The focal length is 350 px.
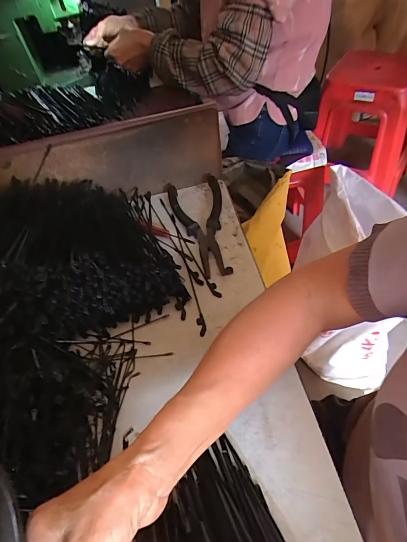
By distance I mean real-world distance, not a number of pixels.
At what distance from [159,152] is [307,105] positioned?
58.9 centimetres

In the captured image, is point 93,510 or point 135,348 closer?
point 93,510

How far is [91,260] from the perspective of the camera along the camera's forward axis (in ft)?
1.25

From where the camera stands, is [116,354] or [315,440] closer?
[315,440]

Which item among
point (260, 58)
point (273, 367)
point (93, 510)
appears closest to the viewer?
point (93, 510)

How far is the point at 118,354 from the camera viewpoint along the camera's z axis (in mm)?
379

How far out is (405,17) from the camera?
58.12 inches

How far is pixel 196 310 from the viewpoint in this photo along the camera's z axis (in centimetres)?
40.8

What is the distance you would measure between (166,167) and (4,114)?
38.4cm

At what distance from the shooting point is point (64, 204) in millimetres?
461

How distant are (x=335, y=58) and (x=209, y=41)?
81.5 cm

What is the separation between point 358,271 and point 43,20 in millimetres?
834

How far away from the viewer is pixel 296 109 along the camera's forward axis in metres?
0.88

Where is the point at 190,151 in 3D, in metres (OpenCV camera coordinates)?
(-0.019, -0.178, 0.517)

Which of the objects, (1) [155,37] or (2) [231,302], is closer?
(2) [231,302]

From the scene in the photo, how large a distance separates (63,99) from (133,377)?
656 mm

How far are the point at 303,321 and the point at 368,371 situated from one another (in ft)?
2.84

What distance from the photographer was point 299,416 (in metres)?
0.32

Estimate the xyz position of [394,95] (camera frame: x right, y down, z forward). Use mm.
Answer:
(644, -594, 1180)

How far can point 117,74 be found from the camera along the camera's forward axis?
843 mm

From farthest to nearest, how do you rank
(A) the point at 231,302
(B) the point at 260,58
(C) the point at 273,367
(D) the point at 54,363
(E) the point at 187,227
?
(B) the point at 260,58 > (E) the point at 187,227 > (A) the point at 231,302 > (D) the point at 54,363 > (C) the point at 273,367

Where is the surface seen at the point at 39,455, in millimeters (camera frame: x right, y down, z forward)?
(-146, 164, 310)

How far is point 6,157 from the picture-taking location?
470mm
